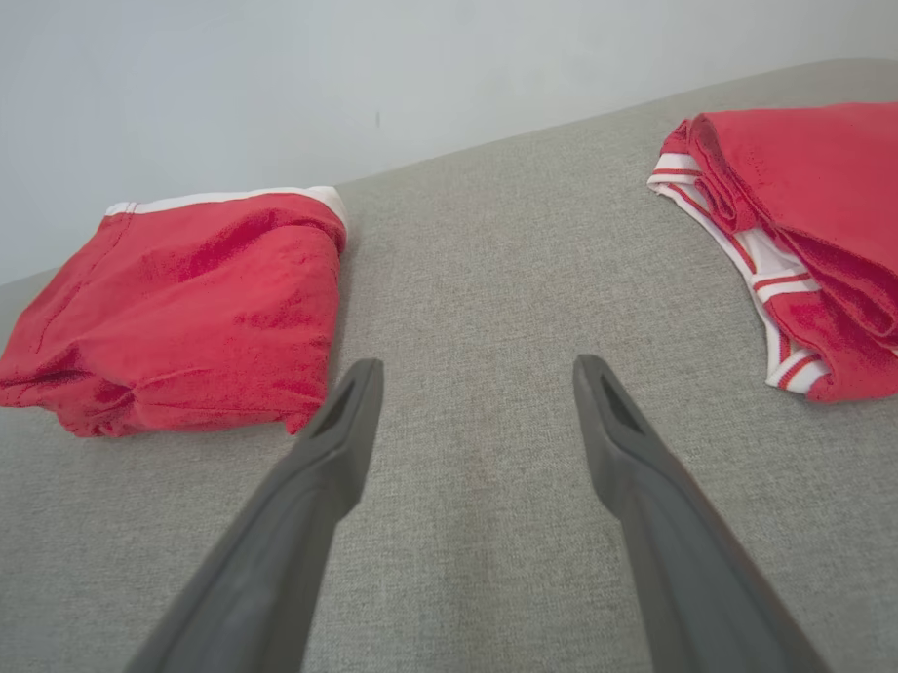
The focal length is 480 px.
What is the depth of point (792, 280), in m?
0.20
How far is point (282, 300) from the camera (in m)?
0.23
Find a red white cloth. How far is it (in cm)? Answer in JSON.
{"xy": [173, 333], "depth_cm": 20.5}
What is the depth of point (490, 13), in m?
0.47
